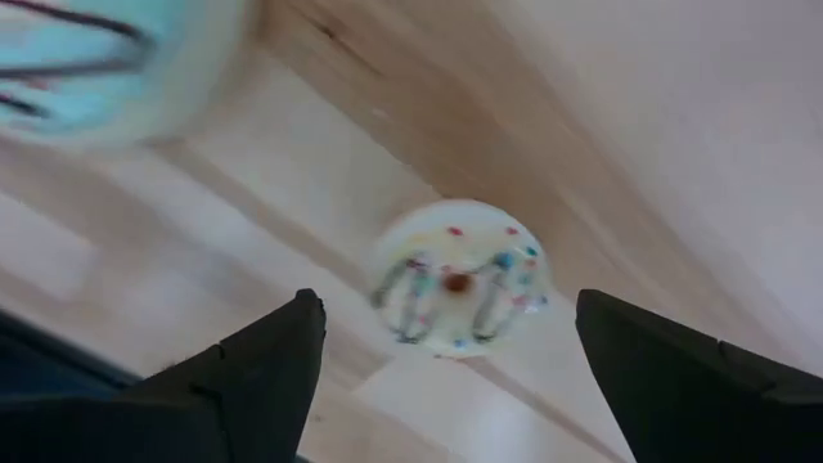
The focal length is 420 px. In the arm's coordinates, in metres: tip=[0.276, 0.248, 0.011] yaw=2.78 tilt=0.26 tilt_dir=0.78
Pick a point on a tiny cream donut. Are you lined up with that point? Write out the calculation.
Tiny cream donut: at (457, 275)
Where the gripper would land: (454, 297)
Gap right in the image ≈ 0.000 m
Gap up in the image ≈ 0.008 m
Image right, in the arm's axes = (cos(yaw), sin(yaw)) = (cos(2.78), sin(2.78)) = (-0.935, 0.354)
Image up, in the arm's axes = (-sin(yaw), cos(yaw)) = (-0.354, -0.935)
Move = gap right × image right + gap up × image up = 0.000 × (-0.935, 0.354) + 0.008 × (-0.354, -0.935) = (-0.003, -0.007) m
Goal = tip + move = (0.276, 0.248) + (-0.003, -0.007) = (0.273, 0.241) m
Length of the move = √((-0.003)² + (-0.007)²) = 0.008 m
Lined up (within 0.02 m)? 0.008 < 0.02, so yes
